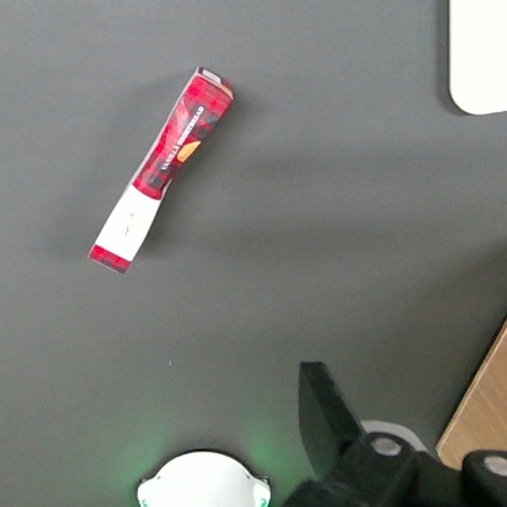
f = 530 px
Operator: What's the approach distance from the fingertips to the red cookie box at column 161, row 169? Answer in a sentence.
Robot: The along-axis distance from the fingertips to the red cookie box at column 161, row 169 works out to 35.8 cm.
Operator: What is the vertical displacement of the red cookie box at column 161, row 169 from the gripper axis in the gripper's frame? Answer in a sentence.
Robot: In the tool frame, the up-or-down offset from the tool line to the red cookie box at column 161, row 169 is 2.2 cm up.
